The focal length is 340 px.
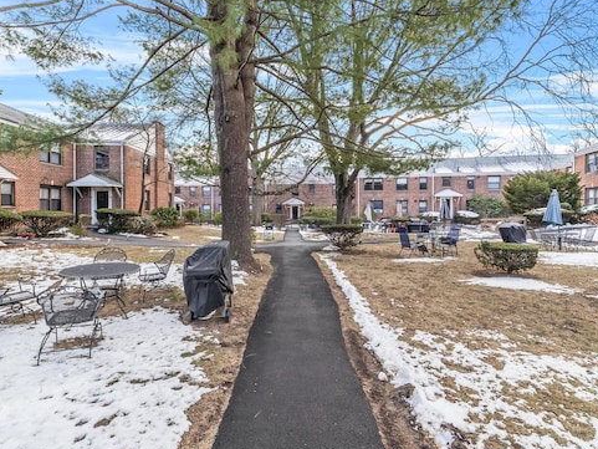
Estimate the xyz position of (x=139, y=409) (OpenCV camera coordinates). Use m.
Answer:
(-1.49, 1.73, 3.23)

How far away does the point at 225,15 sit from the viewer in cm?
535

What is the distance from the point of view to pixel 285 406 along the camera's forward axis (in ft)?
11.2

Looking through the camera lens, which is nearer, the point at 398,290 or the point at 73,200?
the point at 398,290

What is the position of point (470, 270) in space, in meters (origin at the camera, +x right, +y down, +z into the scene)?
(5.22, 1.39, 10.42)

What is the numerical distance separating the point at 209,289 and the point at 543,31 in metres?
6.98

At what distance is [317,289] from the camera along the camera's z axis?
8.19 meters

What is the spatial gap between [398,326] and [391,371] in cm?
155

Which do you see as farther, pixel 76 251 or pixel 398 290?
pixel 76 251

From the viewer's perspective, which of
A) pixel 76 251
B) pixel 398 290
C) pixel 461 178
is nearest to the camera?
pixel 398 290

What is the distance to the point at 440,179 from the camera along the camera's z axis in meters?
42.4

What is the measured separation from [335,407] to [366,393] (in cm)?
45

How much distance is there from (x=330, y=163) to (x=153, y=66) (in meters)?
7.34

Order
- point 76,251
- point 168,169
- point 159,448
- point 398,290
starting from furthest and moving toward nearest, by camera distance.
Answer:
point 168,169 → point 76,251 → point 398,290 → point 159,448

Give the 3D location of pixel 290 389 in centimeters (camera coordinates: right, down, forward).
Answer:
(-9, 178, 374)

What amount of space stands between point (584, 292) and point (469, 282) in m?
2.28

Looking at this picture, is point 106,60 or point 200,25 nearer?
point 200,25

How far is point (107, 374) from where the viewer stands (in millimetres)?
3855

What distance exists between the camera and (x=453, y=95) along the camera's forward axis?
750 cm

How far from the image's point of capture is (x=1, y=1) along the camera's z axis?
549 cm

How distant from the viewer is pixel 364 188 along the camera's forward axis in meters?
43.3

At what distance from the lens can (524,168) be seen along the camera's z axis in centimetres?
3452

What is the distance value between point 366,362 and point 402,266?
23.6 feet
